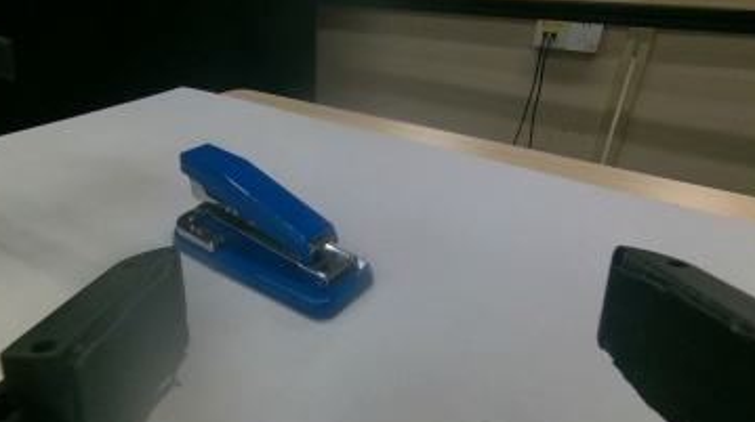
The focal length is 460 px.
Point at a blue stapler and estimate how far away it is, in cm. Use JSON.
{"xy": [253, 231], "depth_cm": 26.6}
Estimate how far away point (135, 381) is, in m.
0.071
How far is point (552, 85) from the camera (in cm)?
136.1
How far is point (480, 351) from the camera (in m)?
0.218
